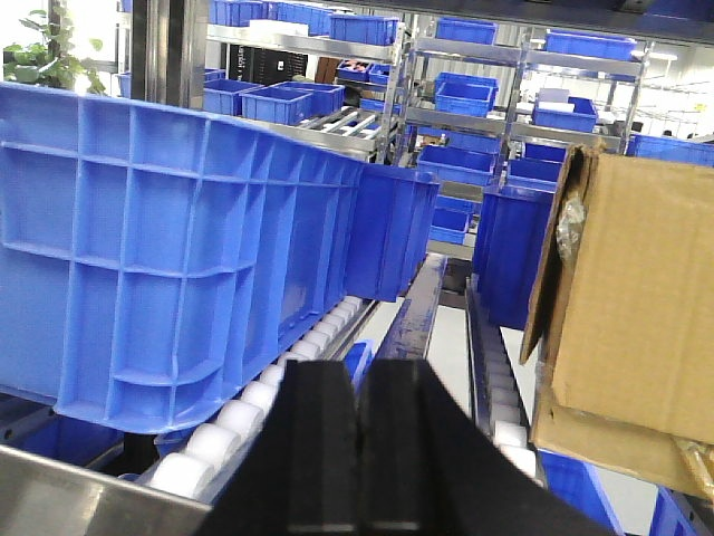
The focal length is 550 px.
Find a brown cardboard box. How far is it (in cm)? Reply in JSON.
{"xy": [625, 303], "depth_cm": 36.7}
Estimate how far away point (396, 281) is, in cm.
73.5
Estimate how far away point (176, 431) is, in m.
0.344
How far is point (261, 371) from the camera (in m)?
0.450
